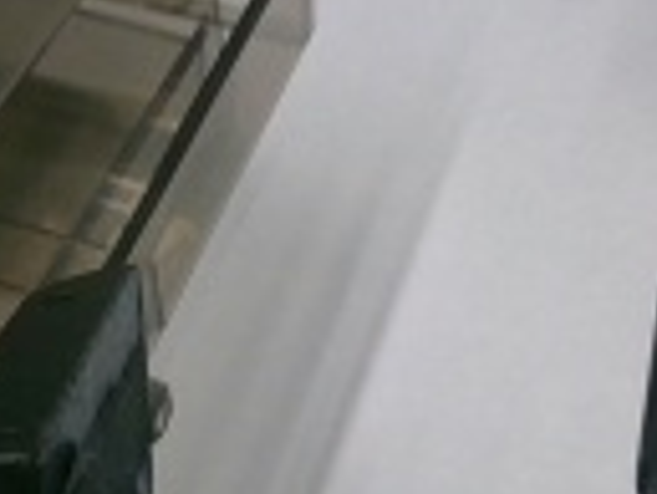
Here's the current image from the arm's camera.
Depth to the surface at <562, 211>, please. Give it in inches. About 9.9 inches.
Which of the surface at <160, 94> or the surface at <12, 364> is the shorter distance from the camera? The surface at <12, 364> is in front.
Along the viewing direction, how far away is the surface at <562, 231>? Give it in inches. That's 9.7 inches.
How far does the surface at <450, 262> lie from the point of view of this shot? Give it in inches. Roughly 9.5 inches from the viewpoint.
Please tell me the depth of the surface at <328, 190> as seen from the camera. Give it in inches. Estimated at 9.9 inches.
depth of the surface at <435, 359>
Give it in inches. Around 8.8 inches.
